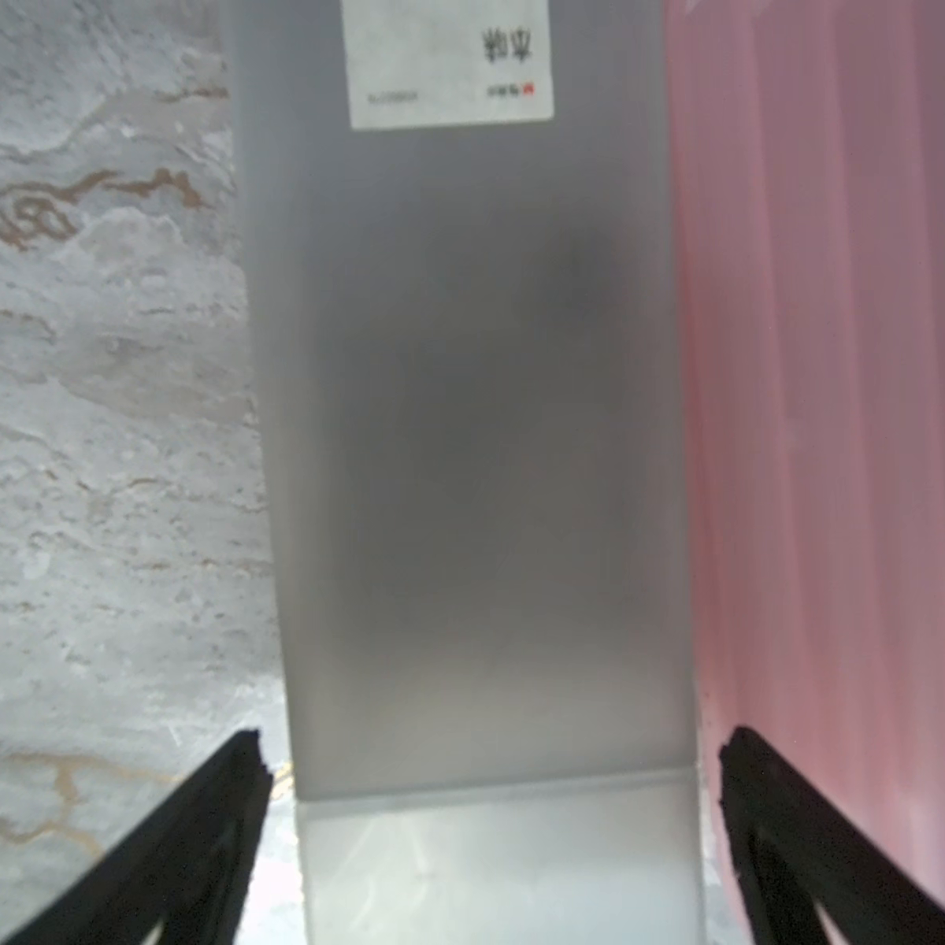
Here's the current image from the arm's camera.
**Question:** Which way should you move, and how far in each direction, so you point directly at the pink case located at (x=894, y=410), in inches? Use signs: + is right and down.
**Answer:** [3.2, -1.9]

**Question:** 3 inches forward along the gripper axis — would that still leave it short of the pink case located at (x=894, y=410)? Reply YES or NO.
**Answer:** NO

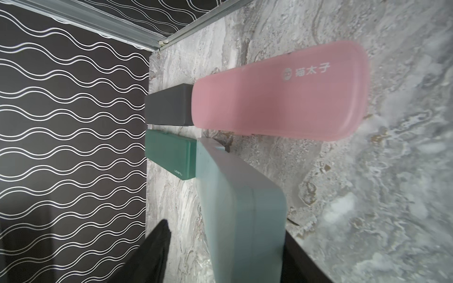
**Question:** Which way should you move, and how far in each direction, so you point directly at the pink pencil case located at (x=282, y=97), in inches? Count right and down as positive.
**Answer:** [2.3, -2.1]

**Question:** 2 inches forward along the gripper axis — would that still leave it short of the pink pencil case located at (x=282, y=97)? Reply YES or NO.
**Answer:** YES

